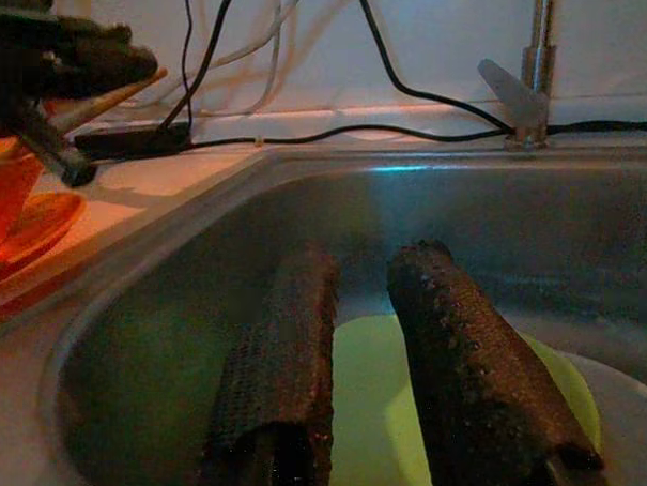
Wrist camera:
distance camera to pixel x=474, y=370 (centimeters): 6
camera depth of pixel x=405, y=125 (centimeters): 46
pixel x=290, y=109 or pixel x=498, y=193 farther away: pixel x=290, y=109
pixel x=476, y=88 z-depth (centimeters): 43
estimated depth of pixel x=105, y=157 (centimeters): 52
sensor-to-pixel x=94, y=38 distance (centimeters): 22
point-to-point distance pixel x=94, y=38–pixel x=290, y=109 (centimeters): 30
pixel x=105, y=157 to pixel x=476, y=88 dist (centimeters): 44
